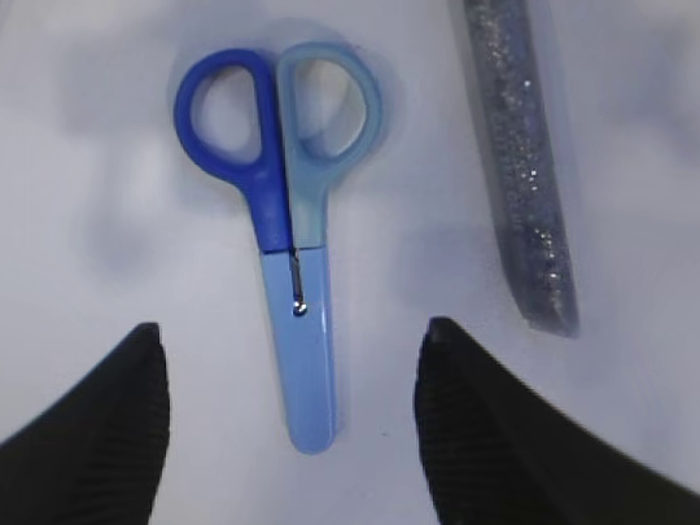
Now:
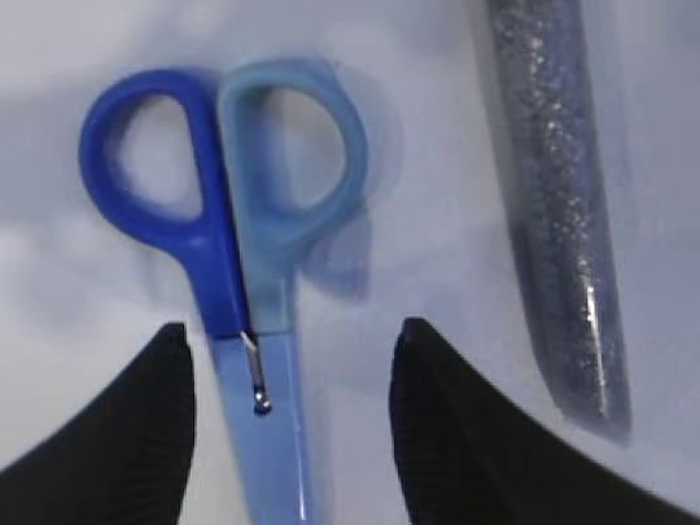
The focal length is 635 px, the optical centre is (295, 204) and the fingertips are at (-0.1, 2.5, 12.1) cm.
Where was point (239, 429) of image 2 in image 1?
[280, 328]
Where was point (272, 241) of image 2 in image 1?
[312, 176]
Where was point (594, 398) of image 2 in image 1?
[549, 298]
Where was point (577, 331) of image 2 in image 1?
[534, 243]
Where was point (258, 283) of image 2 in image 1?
[300, 208]
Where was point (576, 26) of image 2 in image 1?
[524, 18]
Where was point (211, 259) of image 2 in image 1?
[266, 190]
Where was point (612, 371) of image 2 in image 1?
[562, 275]
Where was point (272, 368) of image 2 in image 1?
[308, 278]
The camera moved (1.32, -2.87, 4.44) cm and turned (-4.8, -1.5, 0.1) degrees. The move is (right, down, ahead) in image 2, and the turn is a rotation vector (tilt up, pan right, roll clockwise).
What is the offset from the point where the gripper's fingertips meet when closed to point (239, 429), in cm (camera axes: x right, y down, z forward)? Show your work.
Match in image 1: (280, 328)
Lens distortion: small
Without the rotation = (280, 328) rotated by (4.8, 1.5, -0.1) degrees = (297, 274)
Disparity in y = 274 − 429 = -155 px
Pixels from centre = 274 − 204 = 70 px
Depth = (focal length × move down − pixels from centre × move ahead) / disparity = (635 × (-2.87) − 70 × 4.44) / (-155) = (-1822.45 − 310.8) / (-155) = -2133.25 / (-155) = 13.8 cm
Right of the camera = (x − centre x) × depth / focal length = (239 − 295) × 13.8 / 635 = -1.2 cm
Down from the camera = (y − centre y) × depth / focal length = (429 − 204) × 13.8 / 635 = 4.9 cm
Offset = (right, down, depth) − fingertips = (-1.2, 4.9, 13.8) − (-0.1, 2.5, 12.1) = (-1.1, 2.4, 1.7) cm
Is that point where the fingertips would close? no
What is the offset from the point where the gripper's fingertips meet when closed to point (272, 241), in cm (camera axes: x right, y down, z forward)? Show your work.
Match in image 1: (312, 176)
Lens distortion: small
Without the rotation = (312, 176) rotated by (4.8, 1.5, -0.1) degrees = (329, 122)
Disparity in y = 122 − 241 = -119 px
Pixels from centre = 122 − 204 = -82 px
Depth = (focal length × move down − pixels from centre × move ahead) / disparity = (635 × (-2.87) − (-82) × 4.44) / (-119) = (-1822.45 − (-364.08)) / (-119) = -1458.37 / (-119) = 12.3 cm
Right of the camera = (x − centre x) × depth / focal length = (272 − 295) × 12.3 / 635 = -0.4 cm
Down from the camera = (y − centre y) × depth / focal length = (241 − 204) × 12.3 / 635 = 0.7 cm
Offset = (right, down, depth) − fingertips = (-0.4, 0.7, 12.3) − (-0.1, 2.5, 12.1) = (-0.3, -1.8, 0.2) cm
Is that point where the fingertips would close? maybe
